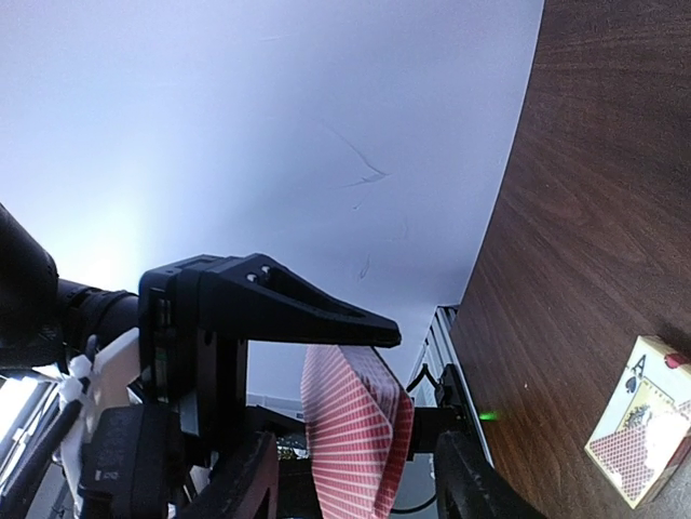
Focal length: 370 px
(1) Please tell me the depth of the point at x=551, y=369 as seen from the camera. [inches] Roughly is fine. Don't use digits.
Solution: eleven inches
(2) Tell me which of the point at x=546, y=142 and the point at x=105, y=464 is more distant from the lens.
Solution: the point at x=546, y=142
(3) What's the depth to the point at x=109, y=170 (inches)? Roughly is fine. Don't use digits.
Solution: nineteen inches
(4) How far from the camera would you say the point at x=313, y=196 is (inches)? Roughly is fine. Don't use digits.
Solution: twenty inches
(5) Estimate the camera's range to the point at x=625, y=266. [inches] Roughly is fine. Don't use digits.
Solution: nine inches
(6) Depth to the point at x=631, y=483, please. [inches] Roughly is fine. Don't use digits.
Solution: six inches
